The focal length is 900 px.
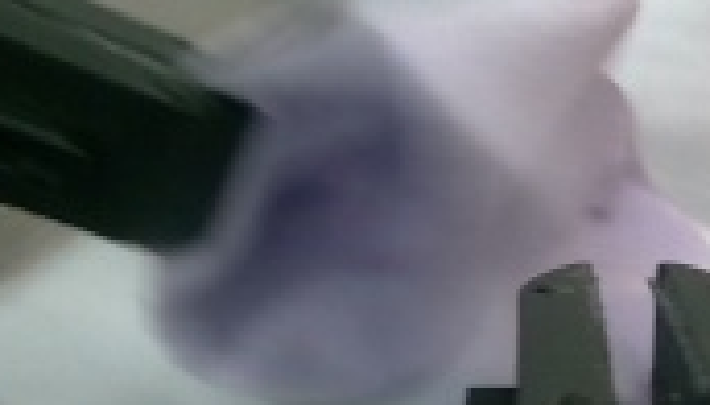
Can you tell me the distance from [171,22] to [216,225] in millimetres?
152

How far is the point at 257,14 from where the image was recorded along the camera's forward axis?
25.6cm

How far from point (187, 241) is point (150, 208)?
0.011m

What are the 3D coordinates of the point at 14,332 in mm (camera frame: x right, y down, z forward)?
(-62, 25, 185)

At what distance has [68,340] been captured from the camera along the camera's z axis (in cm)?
18.0

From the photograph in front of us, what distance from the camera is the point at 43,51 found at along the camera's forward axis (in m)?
0.120

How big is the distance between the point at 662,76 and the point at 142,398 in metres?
0.137

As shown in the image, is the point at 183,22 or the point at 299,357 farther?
the point at 183,22

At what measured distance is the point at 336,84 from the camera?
12.0cm

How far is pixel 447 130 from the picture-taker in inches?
4.74

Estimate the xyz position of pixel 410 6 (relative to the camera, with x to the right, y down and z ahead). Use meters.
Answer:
(0.017, -0.053, 0.255)

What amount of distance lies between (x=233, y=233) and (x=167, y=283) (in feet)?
0.074

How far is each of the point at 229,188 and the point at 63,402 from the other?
75 millimetres

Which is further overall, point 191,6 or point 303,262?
point 191,6

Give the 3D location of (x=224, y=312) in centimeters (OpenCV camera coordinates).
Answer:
(-1.9, 1.7, 14.3)

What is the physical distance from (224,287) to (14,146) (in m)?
0.032

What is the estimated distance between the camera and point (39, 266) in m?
0.198

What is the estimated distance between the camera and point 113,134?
0.124m

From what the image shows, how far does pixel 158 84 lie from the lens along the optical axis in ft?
0.408

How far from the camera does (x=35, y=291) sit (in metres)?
0.193
